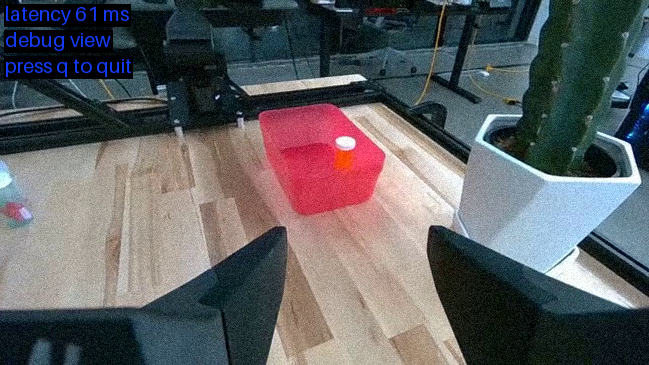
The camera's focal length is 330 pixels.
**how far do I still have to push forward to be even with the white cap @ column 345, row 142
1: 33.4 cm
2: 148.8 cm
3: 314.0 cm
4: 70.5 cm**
1

